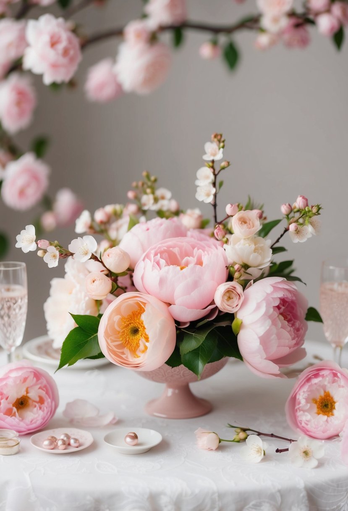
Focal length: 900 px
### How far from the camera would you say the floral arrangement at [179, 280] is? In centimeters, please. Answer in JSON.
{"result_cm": 108.2}

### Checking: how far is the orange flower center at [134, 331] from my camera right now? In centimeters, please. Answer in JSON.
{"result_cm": 109.5}

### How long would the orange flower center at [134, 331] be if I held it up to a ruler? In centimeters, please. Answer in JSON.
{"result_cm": 6.3}

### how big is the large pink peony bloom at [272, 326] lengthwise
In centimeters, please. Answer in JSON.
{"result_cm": 12.2}

